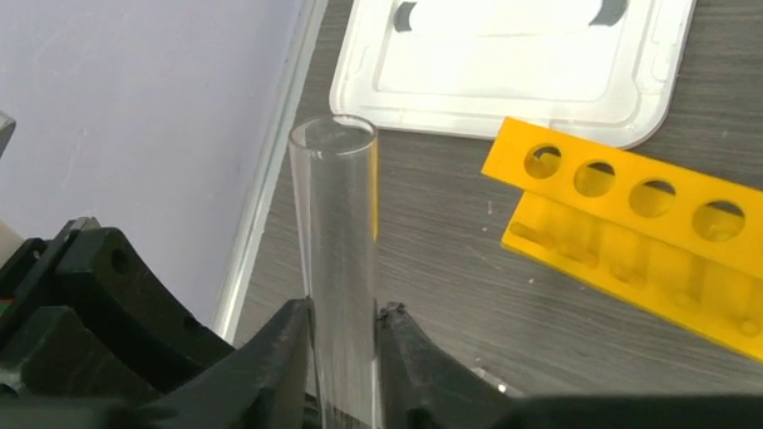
so is the white lid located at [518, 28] more than 60 centimeters from the fingertips in a straight line or what? True or false?
false

Camera-relative depth: does the yellow rack located at [747, 265] move closer or farther to get to the white lid?
farther

Which way do you shift the gripper sideways to narrow the gap between it and the yellow rack located at [747, 265]?
right

Take the white lid as the reference point: in the frame, is the yellow rack located at [747, 265] up or down from it?
down

